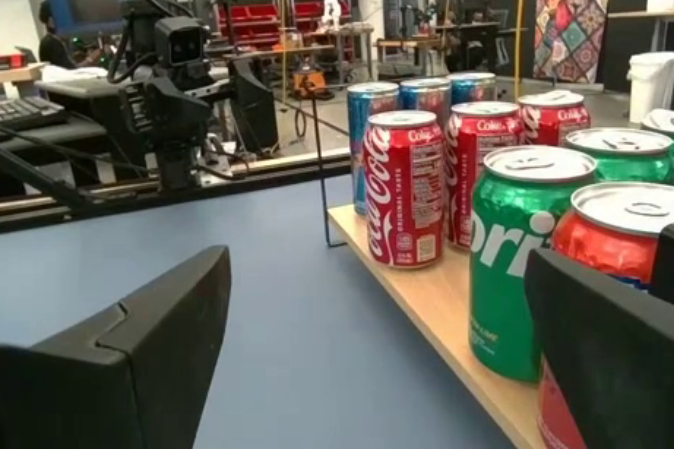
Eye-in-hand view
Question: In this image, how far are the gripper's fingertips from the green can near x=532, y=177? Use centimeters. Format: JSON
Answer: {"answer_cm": 14}

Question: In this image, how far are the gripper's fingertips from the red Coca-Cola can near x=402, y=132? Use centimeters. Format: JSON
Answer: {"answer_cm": 26}

